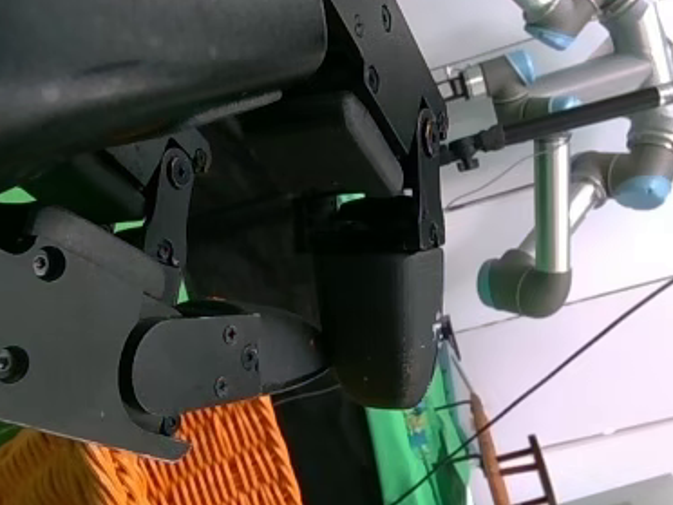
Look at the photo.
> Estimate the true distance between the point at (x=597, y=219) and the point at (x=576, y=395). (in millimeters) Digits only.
493
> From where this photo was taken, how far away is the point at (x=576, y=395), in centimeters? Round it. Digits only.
197
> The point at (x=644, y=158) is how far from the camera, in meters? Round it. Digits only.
1.57
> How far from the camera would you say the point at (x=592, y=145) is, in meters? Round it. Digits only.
1.71
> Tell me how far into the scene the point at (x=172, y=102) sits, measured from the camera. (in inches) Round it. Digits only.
3
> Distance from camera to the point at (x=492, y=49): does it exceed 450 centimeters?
No.
